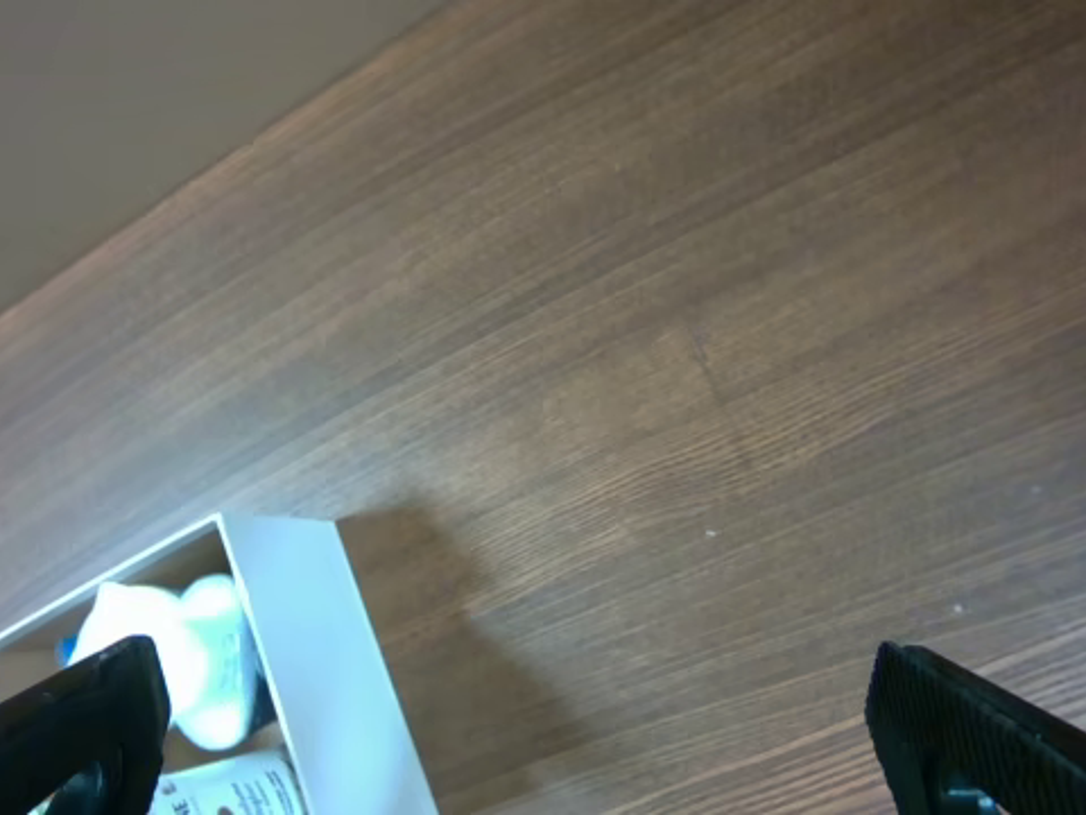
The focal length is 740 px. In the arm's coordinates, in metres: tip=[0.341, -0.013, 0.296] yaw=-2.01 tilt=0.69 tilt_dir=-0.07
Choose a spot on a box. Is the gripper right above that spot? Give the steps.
Box: pixel (340, 727)
Spot straight below the gripper: (707, 592)
Gap right in the image ≈ -0.177 m
Gap up in the image ≈ -0.068 m
Image right, in the arm's axes = (cos(yaw), sin(yaw)) = (cos(-2.01), sin(-2.01)) = (-0.425, -0.905)
Image up, in the arm's axes = (-sin(yaw), cos(yaw)) = (0.905, -0.425)
Move = gap right · image right + gap up · image up = -0.177 · (-0.425, -0.905) + (-0.068) · (0.905, -0.425) = (0.014, 0.189) m
Target = tip + move = (0.341, -0.013) + (0.014, 0.189) = (0.355, 0.176) m
Length of the move = √(0.014² + 0.189²) = 0.190 m
Lined up (within 0.02 m)? 0.190 ≥ 0.02, so no
